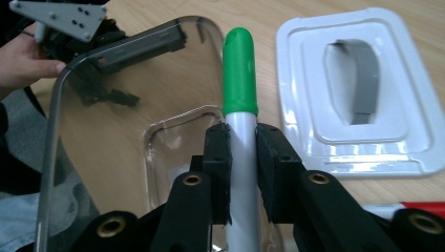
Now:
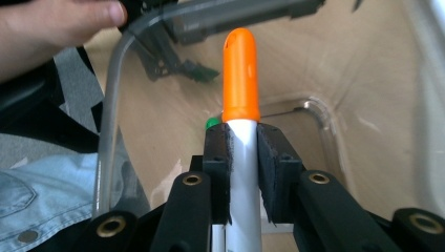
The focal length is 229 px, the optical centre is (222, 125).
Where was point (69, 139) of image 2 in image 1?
[20, 181]
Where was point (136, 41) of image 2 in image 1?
[72, 73]
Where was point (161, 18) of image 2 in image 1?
[87, 57]
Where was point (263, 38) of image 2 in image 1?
[179, 71]
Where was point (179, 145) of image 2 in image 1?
[120, 156]
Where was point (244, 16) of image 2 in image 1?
[142, 52]
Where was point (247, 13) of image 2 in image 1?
[143, 50]
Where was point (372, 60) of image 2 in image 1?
hidden
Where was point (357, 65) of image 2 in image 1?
hidden
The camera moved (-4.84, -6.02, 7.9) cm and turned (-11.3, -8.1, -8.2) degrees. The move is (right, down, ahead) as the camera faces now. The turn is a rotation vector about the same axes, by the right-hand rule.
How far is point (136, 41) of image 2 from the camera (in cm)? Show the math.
Same point in image 1: (72, 73)
Lens distortion: small
Corrected for the turn = (72, 73) rotated by (11.3, 8.1, 8.2) degrees = (117, 10)
Shift in y = 10 - 41 = -31 px
Pixels from centre = 10 - 125 = -115 px
Depth = (focal length * move down - pixels from centre * move ahead) / shift = (229 * (-6.02) - (-115) * 7.9) / (-31) = (-1378.58 - (-908.5)) / (-31) = -470.08 / (-31) = 15.2 cm
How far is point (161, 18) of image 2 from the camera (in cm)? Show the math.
Same point in image 1: (87, 57)
Lens distortion: small
Corrected for the turn = (87, 57) rotated by (11.3, 8.1, 8.2) degrees = (132, -6)
Shift in x = 132 - 161 = -29 px
Pixels from centre = 132 - 222 = -90 px
Depth = (focal length * move right - pixels from centre * move ahead) / shift = (229 * (-4.84) - (-90) * 7.9) / (-29) = (-1108.36 - (-711)) / (-29) = -397.36 / (-29) = 13.7 cm
